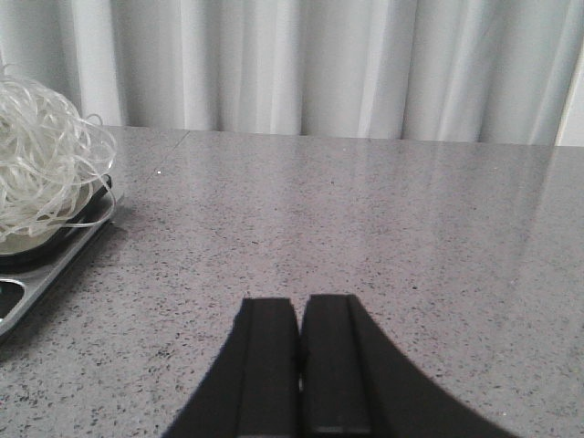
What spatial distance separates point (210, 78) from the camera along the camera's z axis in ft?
2.197

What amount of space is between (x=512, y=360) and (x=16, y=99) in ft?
1.121

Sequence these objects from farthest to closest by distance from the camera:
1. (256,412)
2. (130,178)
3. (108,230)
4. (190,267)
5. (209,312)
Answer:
(130,178) > (108,230) > (190,267) > (209,312) > (256,412)

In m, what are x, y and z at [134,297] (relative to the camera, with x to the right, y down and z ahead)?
(-0.097, 0.056, 0.283)

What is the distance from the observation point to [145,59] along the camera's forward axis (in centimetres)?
67.5

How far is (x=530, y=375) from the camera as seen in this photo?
0.238 m

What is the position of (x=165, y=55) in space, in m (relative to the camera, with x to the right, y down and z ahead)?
(-0.184, -0.229, 0.675)

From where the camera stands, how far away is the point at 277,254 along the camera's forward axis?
344 mm

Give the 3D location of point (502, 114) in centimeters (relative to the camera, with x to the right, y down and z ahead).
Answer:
(33.4, -14.7, 71.0)

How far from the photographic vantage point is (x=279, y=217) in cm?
40.6

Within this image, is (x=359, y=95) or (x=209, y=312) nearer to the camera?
(x=209, y=312)

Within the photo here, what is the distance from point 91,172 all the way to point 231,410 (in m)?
0.318

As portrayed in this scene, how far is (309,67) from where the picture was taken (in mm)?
683

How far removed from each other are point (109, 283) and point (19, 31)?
51.8 cm

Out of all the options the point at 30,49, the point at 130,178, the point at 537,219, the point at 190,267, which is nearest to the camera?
the point at 190,267

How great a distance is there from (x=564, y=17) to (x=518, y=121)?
0.155 meters

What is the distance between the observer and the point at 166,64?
67.9 cm

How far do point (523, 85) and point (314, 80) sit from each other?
1.040ft

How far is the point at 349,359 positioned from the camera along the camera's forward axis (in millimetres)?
85

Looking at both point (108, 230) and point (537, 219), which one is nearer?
point (108, 230)

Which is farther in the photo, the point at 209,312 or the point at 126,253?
the point at 126,253

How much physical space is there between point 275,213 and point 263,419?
1.138ft

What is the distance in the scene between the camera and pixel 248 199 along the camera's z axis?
1.448 feet
